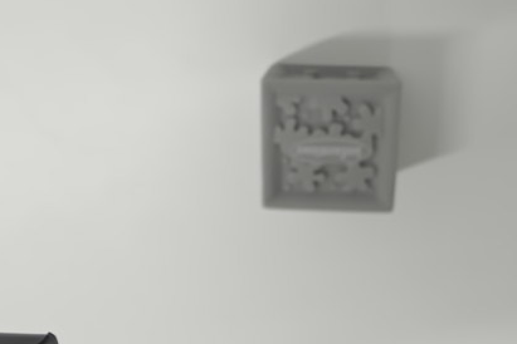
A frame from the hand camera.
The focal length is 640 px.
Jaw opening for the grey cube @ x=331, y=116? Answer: 5.3 centimetres.
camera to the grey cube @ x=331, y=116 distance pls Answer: 25.1 centimetres.
